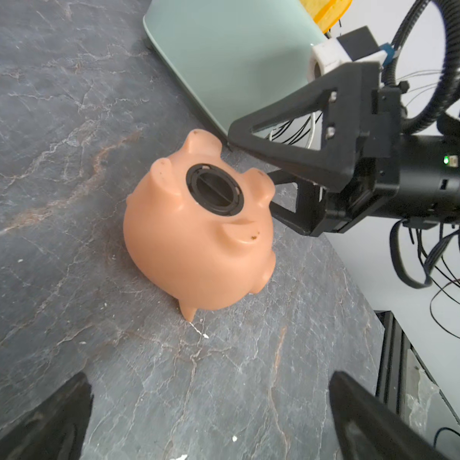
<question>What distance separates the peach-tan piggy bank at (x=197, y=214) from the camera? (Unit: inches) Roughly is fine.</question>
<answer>6</answer>
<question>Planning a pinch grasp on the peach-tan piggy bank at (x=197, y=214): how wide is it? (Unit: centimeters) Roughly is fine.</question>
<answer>11</answer>
